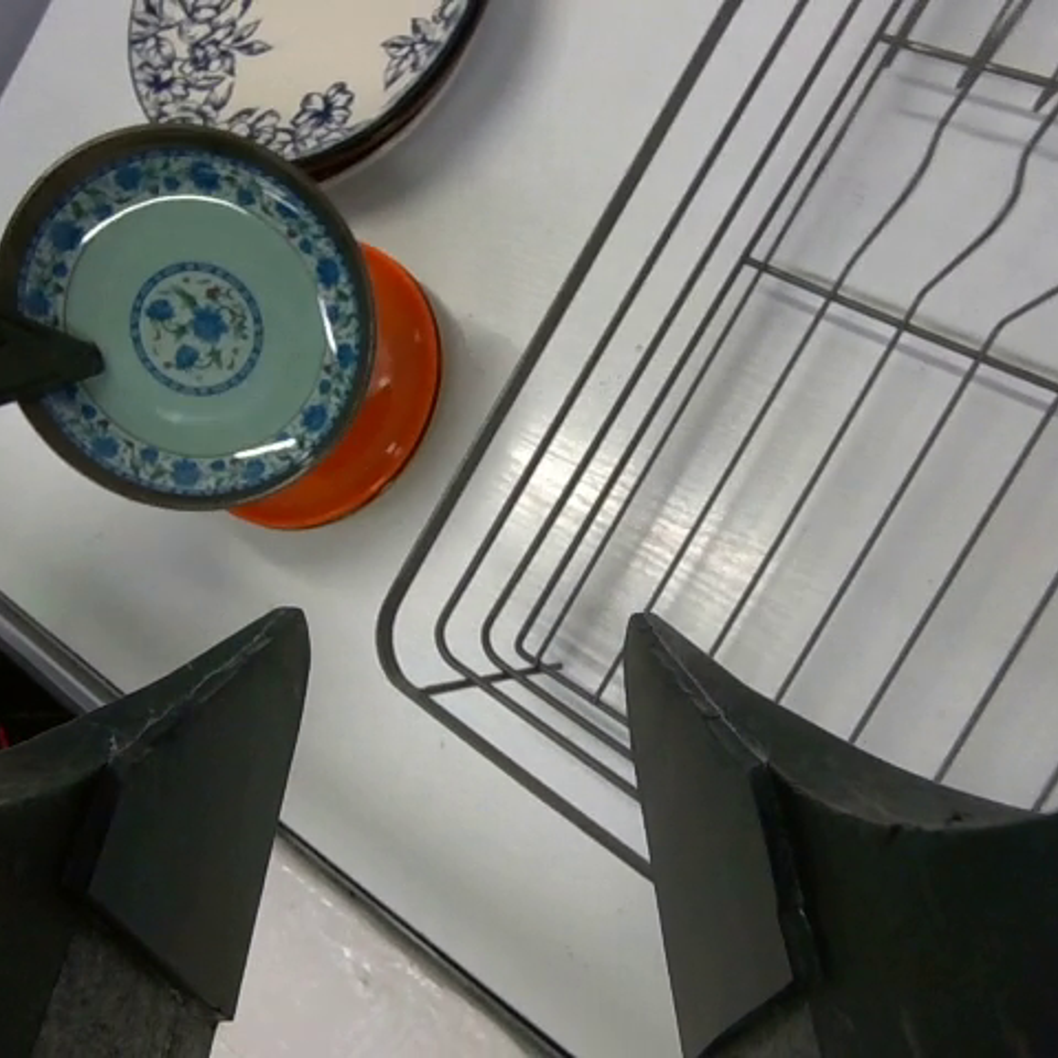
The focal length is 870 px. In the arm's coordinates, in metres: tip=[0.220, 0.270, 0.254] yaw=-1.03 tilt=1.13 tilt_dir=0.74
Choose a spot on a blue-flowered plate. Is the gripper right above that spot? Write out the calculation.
Blue-flowered plate: pixel (170, 243)
Going straight down, the gripper lands at: (696, 683)
Gap right in the picture ≈ -0.182 m
Gap up in the picture ≈ 0.171 m
Picture right, in the arm's axes = (cos(yaw), sin(yaw)) = (cos(-1.03), sin(-1.03)) = (0.515, -0.857)
Picture up, in the arm's axes = (-sin(yaw), cos(yaw)) = (0.857, 0.515)
Move = gap right × picture right + gap up × picture up = -0.182 × (0.515, -0.857) + 0.171 × (0.857, 0.515) = (0.053, 0.244) m
Target = tip + move = (0.220, 0.270) + (0.053, 0.244) = (0.273, 0.514) m
Length of the move = √(0.053² + 0.244²) = 0.250 m
Lined up (within 0.02 m)? 0.250 ≥ 0.02, so no
